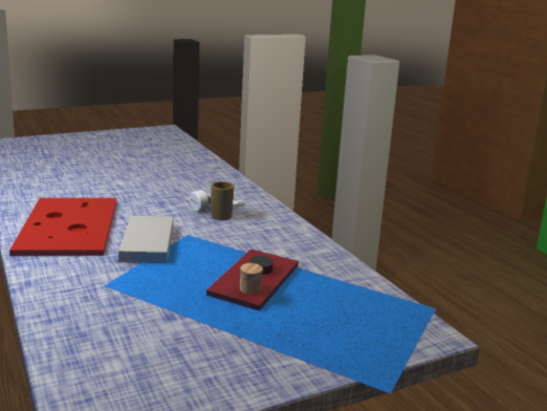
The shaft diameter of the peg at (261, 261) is 3.6 cm.
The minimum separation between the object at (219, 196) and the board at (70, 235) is 17.4 cm.
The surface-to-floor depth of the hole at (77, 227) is 0.8 cm.
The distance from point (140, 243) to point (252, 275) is 20.9 cm.
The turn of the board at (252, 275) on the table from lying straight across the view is 67 degrees.
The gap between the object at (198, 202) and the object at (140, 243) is 7.2 cm.
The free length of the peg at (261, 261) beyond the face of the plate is 1.3 cm.
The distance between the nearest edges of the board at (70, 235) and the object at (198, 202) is 13.6 cm.
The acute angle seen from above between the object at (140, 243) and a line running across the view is 85 degrees.
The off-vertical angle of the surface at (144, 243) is 90 degrees.
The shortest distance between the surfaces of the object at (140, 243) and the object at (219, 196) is 7.8 cm.
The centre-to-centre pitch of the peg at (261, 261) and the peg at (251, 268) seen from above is 6.1 cm.
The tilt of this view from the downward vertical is 68 degrees.
